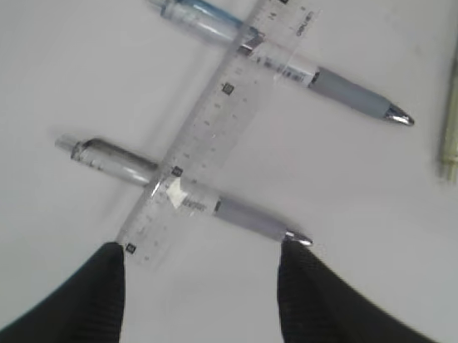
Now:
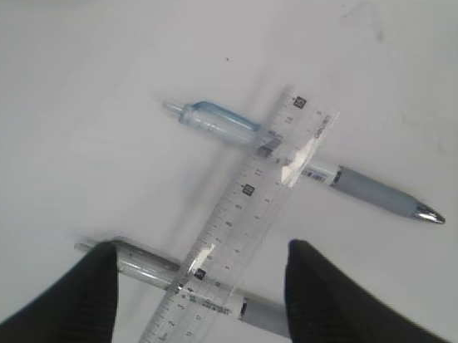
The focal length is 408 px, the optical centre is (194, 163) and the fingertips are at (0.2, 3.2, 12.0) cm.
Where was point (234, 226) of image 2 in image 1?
[212, 125]
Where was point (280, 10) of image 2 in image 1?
out of view
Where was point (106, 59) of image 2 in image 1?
out of view
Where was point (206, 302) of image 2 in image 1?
[182, 199]
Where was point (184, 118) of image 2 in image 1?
[166, 11]
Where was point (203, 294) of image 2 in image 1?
[180, 191]
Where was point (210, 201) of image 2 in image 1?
[190, 100]
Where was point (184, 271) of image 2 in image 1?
[162, 169]
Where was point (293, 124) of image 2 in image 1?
[276, 21]
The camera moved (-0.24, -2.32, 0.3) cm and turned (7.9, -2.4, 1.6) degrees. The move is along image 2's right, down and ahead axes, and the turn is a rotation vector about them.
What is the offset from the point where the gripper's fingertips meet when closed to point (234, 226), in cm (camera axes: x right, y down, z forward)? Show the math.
Same point in image 1: (212, 125)
Lens distortion: small
Without the rotation = (212, 125) rotated by (-7.9, 2.4, -1.6) degrees = (229, 181)
Shift in y = 181 − 226 = -45 px
Pixels from centre = 181 − 163 = 18 px
Depth = (focal length × move down − pixels from centre × move ahead) ÷ shift = (408 × (-2.32) − 18 × 0.3) ÷ (-45) = (-946.56 − 5.4) ÷ (-45) = -951.96 ÷ (-45) = 21.2 cm
Right of the camera = (x − centre x) × depth ÷ focal length = (234 − 194) × 21.2 ÷ 408 = 2.1 cm
Down from the camera = (y − centre y) × depth ÷ focal length = (226 − 163) × 21.2 ÷ 408 = 3.3 cm
Offset = (right, down, depth) − fingertips = (2.1, 3.3, 21.2) − (0.2, 3.2, 12.0) = (1.9, 0.1, 9.2) cm
Between the fingers? no
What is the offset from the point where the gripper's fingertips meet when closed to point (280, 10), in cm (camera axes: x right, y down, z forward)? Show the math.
Same point in image 1: out of view, so can't triangulate
Depth ≈ 20.6 cm
Right of the camera = (x − centre x) × depth ÷ focal length = (280 − 194) × 20.6 ÷ 408 = 4.3 cm
Down from the camera = (y − centre y) × depth ÷ focal length = (10 − 163) × 20.6 ÷ 408 = -7.7 cm
Offset = (right, down, depth) − fingertips = (4.3, -7.7, 20.6) − (0.2, 3.2, 12.0) = (4.1, -10.9, 8.6) cm
Between the fingers? no
